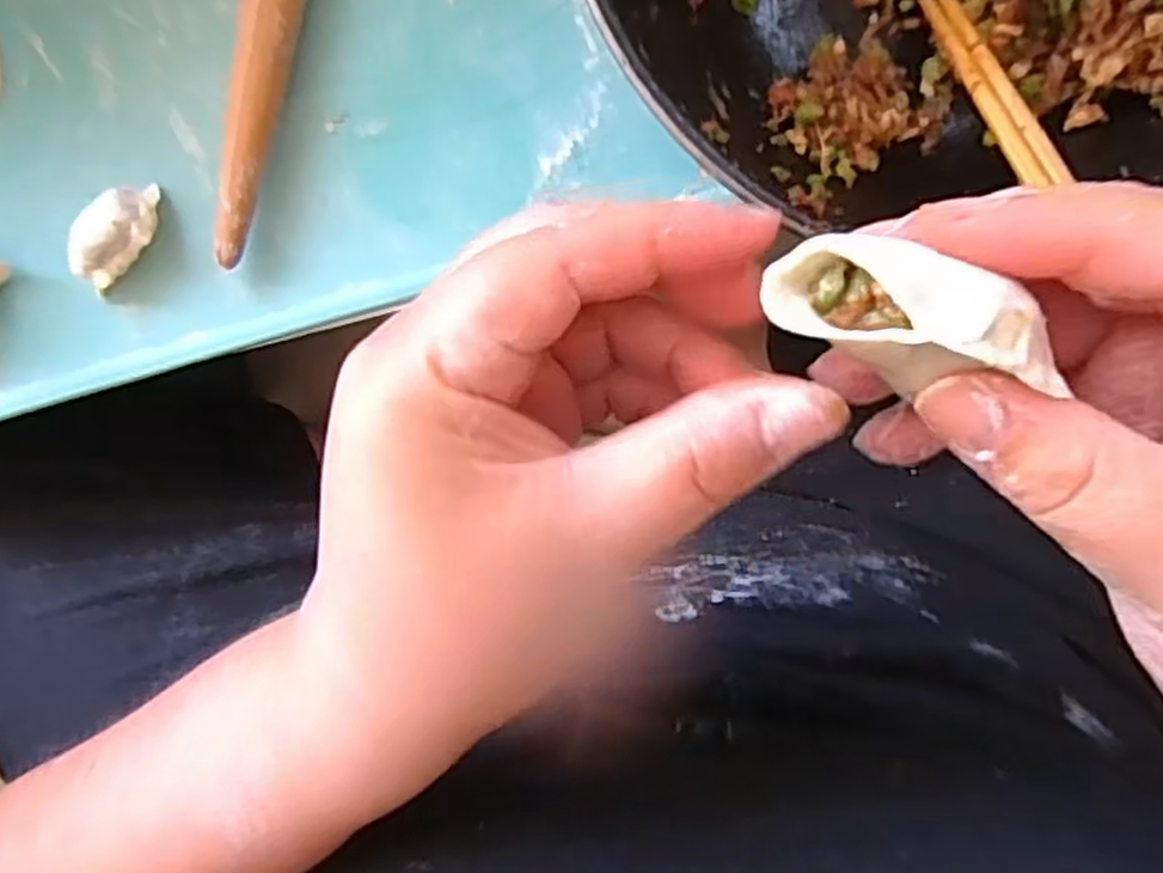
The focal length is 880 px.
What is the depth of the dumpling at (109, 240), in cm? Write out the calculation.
Opposite edges: (156, 185), (76, 277)
Physical span ≈ 5.2 cm
Span in pixels = √((156 - 76)² + (277 - 185)²) = 122 px
Distance from the camera = focal length · physical span / span in pixels = 880 · 5.2 / 122 = 37.5 cm
